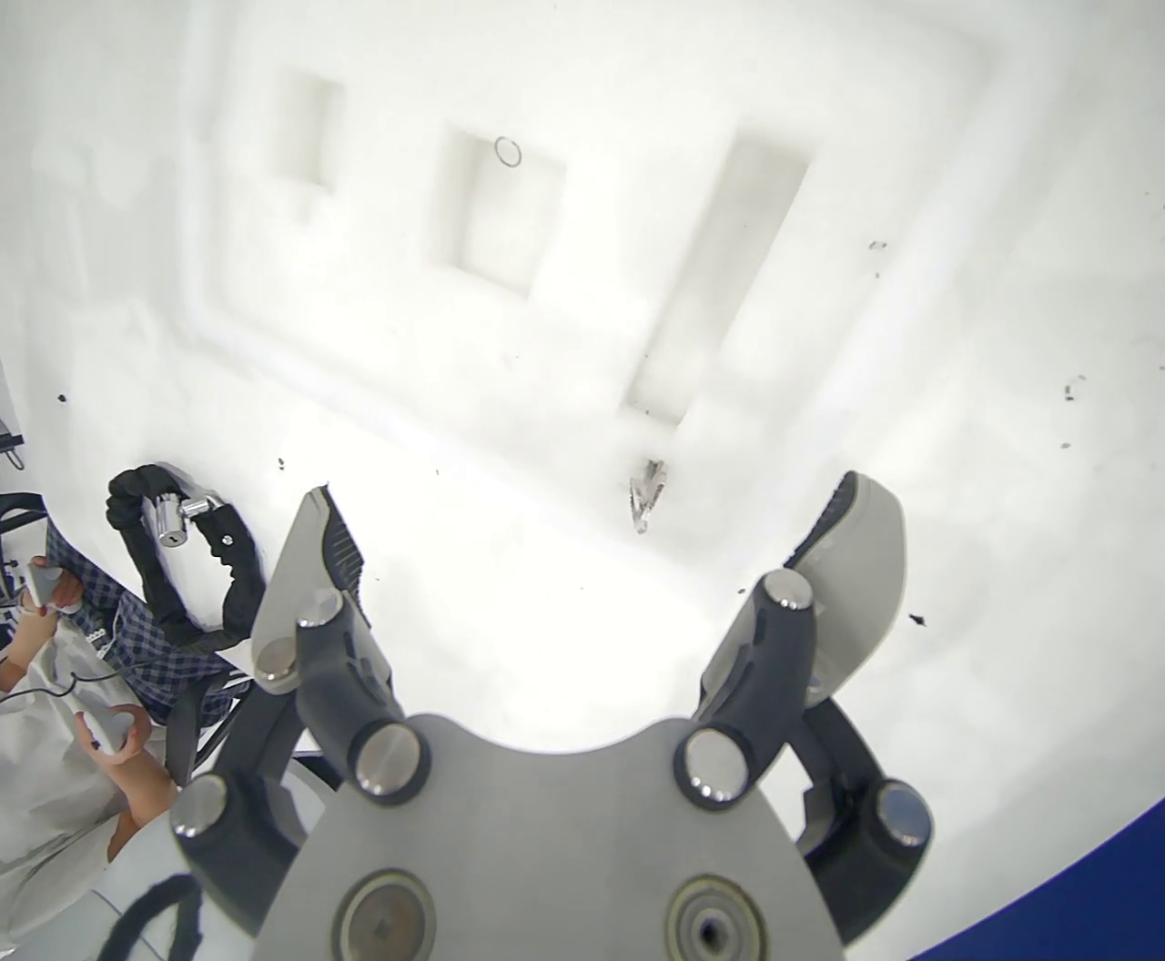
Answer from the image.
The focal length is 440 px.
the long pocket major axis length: 9.2 centimetres
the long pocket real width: 2.3 centimetres
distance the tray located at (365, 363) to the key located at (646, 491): 13.8 centimetres
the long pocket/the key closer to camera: The long pocket
